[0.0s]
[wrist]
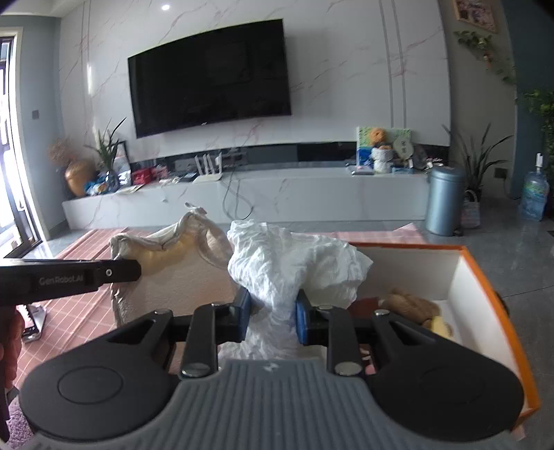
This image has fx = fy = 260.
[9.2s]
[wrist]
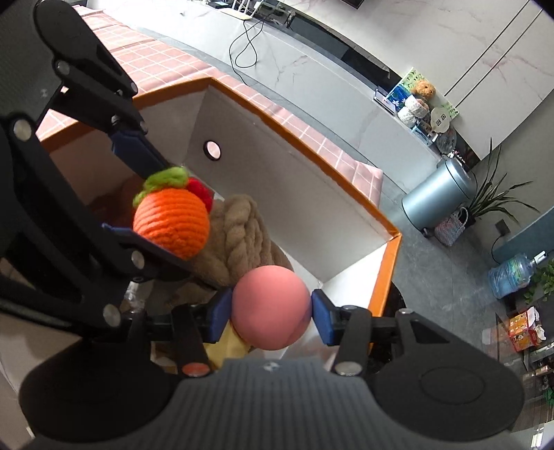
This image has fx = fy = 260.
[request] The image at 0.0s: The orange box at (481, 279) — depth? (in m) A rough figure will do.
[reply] ~0.3m
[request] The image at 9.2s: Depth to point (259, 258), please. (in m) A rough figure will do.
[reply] ~0.2m
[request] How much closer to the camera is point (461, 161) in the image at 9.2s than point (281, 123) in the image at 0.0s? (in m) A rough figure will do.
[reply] 0.4m
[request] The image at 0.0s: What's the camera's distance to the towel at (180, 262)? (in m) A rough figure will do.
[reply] ~0.2m
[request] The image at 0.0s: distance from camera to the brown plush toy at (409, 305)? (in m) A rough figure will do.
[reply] ~0.3m
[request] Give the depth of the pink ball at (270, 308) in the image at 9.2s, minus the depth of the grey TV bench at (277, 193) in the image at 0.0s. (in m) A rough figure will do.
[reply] -1.5m
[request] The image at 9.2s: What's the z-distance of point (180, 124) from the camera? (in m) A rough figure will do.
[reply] ~0.2m
